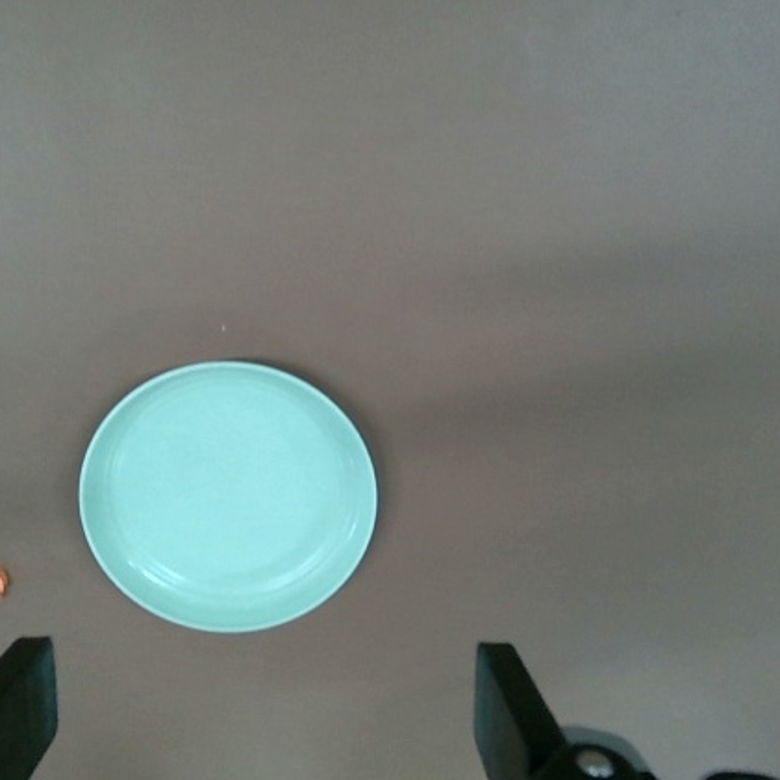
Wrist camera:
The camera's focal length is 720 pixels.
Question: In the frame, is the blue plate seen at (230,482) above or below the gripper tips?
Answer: above

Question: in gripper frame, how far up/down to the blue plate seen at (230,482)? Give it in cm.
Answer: down: 3.8

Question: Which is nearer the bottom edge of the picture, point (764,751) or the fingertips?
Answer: point (764,751)

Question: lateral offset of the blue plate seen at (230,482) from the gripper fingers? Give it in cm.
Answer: left: 4.8

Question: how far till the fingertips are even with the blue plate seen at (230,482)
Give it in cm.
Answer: 33.4

